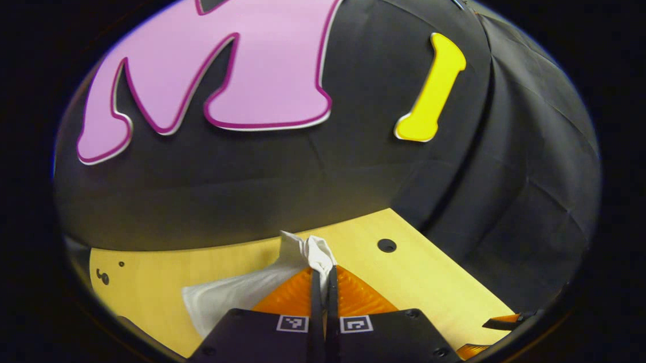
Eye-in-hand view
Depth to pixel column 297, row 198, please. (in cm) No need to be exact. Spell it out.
thirty-two centimetres

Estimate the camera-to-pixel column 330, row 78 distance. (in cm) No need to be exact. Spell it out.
twenty centimetres

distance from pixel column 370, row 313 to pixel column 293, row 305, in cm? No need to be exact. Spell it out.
four centimetres

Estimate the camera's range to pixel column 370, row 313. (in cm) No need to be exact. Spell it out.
six centimetres

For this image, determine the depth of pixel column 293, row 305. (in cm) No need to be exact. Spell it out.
seven centimetres

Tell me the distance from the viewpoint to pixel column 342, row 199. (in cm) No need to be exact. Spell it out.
thirty-nine centimetres

